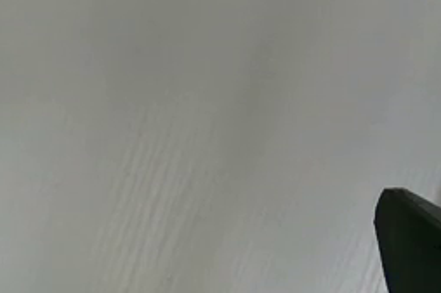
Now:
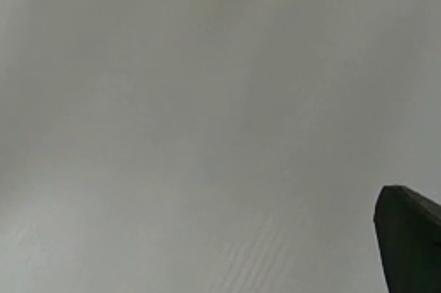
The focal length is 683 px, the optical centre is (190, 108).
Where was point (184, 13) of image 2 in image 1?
out of view
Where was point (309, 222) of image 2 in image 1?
[201, 84]
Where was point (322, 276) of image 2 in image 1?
[221, 137]
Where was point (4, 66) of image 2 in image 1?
out of view
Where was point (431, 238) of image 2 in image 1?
on the gripper
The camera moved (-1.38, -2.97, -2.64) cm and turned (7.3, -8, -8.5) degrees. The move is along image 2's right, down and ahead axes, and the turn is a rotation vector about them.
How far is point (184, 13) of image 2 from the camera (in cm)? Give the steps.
Match in image 1: out of view, so can't triangulate
Depth by eye ≈ 49.0 cm
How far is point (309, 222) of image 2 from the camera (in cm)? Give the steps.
Match in image 1: (201, 84)
Lens distortion: small
Without the rotation = (201, 84) rotated by (-7.3, 8, 8.5) degrees = (294, 180)
Parallax in y = 180 − 222 = -42 px
Pixels from centre = 180 − 108 = 72 px
Depth = (focal length × move down − pixels from centre × move ahead) ÷ parallax = (683 × (-2.97) − 72 × (-2.64)) ÷ (-42) = (-2028.51 − (-190.08)) ÷ (-42) = -1838.43 ÷ (-42) = 43.8 cm
